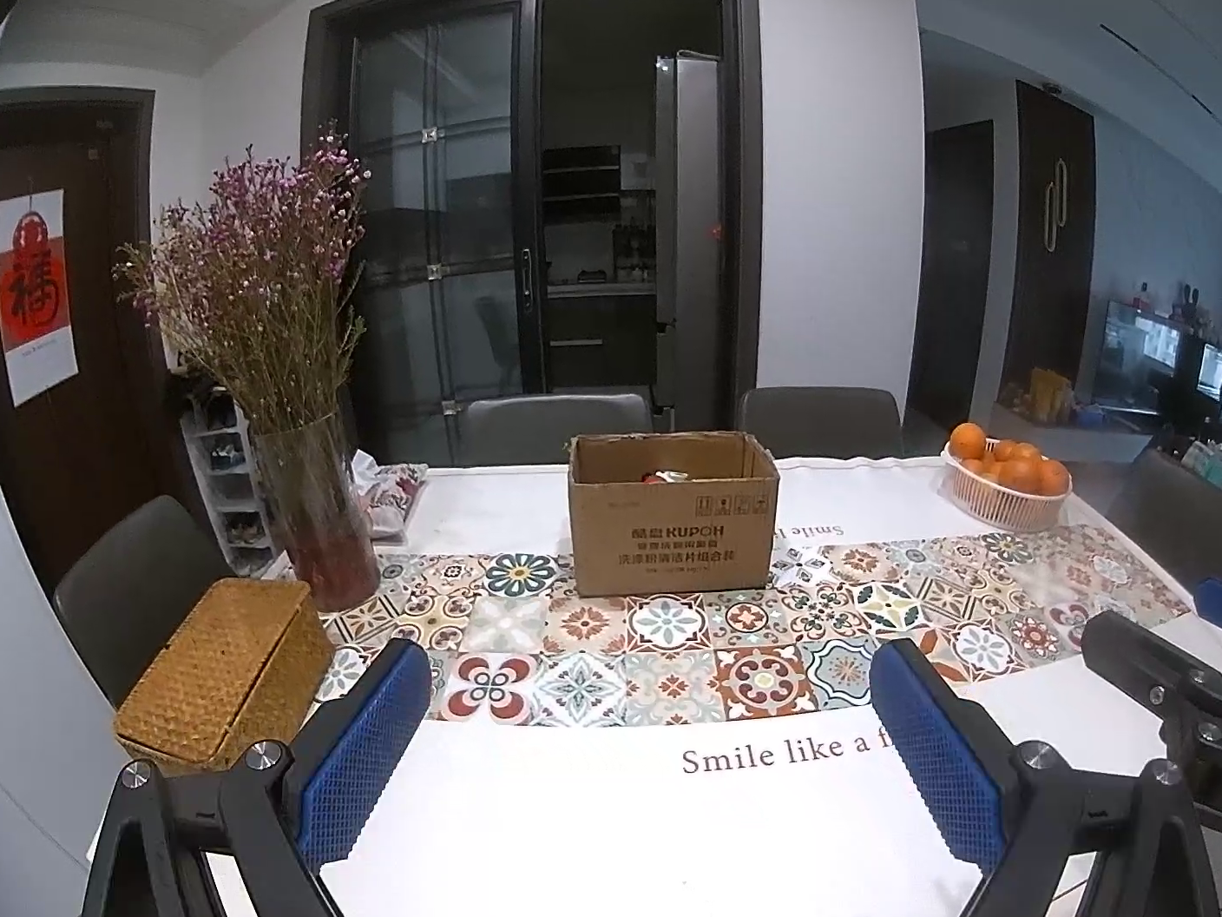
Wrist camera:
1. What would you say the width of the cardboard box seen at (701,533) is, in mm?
228 mm
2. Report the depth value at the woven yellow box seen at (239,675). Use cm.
36.1 cm
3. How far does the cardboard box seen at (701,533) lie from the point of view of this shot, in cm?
59.7 cm
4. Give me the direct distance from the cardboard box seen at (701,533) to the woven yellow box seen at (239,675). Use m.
0.509 m
